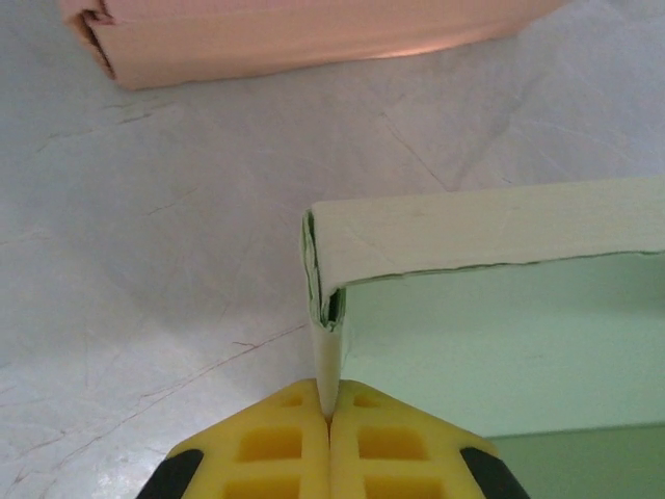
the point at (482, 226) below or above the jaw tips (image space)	Above.
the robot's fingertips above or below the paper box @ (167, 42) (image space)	Below.
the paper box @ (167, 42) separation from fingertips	9.1 cm.
